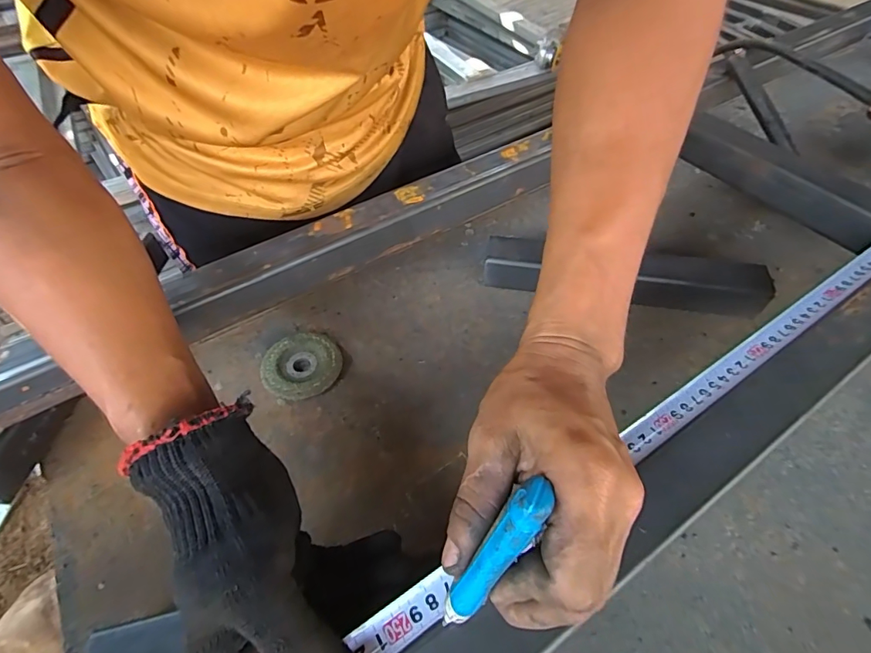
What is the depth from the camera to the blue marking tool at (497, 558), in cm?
18.5
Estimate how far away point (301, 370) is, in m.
0.415
